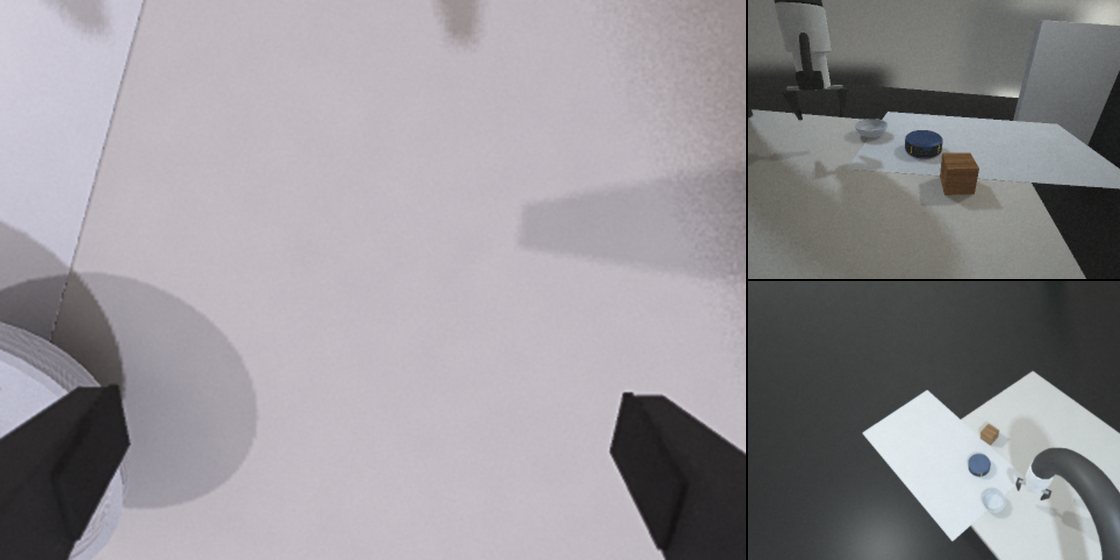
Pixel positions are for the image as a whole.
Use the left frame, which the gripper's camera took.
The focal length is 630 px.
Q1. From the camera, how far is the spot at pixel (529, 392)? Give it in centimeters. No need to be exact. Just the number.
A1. 18

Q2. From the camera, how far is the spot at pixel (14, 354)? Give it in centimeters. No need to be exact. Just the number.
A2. 14

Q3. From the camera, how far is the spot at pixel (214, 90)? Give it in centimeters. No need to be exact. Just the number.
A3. 14

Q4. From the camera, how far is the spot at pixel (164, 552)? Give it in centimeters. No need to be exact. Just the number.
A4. 21

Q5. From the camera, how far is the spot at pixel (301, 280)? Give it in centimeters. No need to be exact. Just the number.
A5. 16

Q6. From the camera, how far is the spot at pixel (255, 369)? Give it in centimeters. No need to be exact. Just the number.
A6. 18

